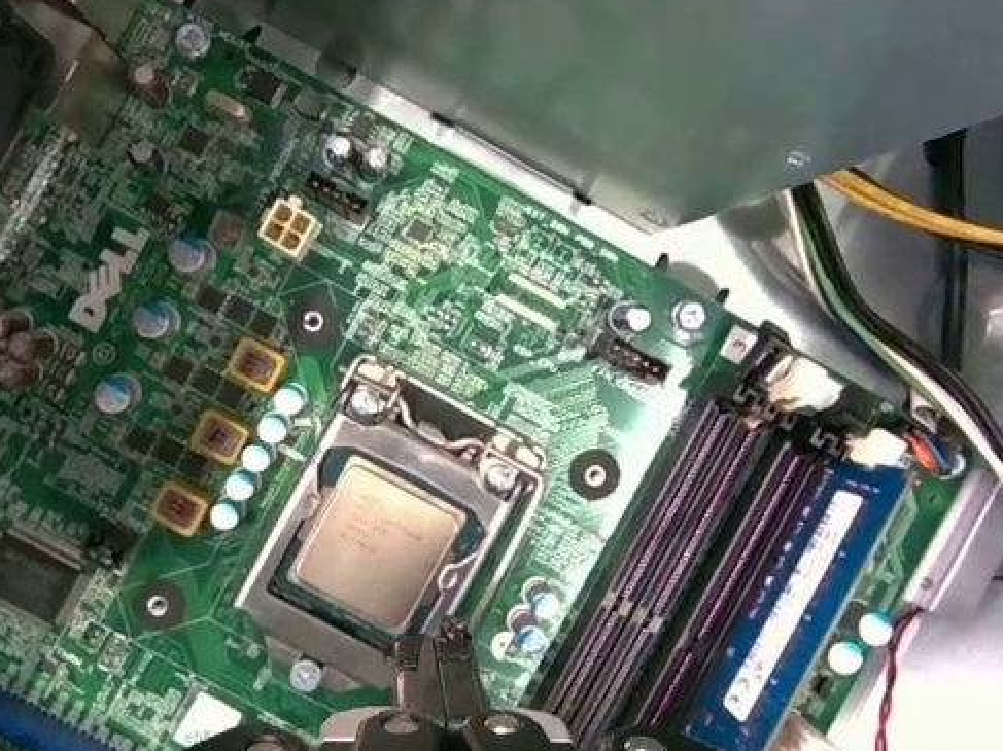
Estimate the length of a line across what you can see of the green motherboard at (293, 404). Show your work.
Real span ≈ 16.0 cm
Edges: (110, 748), (433, 144)
Span in the image = √((433 − 110)² + (748 − 144)²) = 685 px
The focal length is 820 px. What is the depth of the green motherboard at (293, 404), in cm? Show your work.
Depth = focal length × real span ÷ span in the image = 820 × 16.0 ÷ 685 = 19.2 cm
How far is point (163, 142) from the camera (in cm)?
18.9
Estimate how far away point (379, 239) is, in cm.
19.1
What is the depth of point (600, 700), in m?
0.19
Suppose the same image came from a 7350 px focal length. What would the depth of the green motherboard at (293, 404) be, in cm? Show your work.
Depth = focal length × real span ÷ span in the image = 7350 × 16.0 ÷ 685 = 171.7 cm
